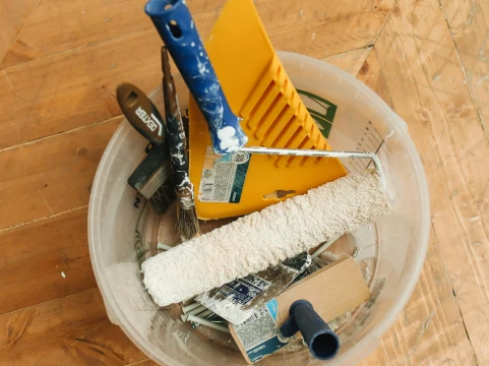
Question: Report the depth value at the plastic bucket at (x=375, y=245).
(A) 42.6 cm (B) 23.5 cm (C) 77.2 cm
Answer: (C)

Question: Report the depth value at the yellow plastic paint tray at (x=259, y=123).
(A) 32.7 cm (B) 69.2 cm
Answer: (B)

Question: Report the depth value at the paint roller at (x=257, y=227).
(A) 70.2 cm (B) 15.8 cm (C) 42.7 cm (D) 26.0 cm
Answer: (A)

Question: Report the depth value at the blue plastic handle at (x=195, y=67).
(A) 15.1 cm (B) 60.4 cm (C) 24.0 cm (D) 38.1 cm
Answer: (B)

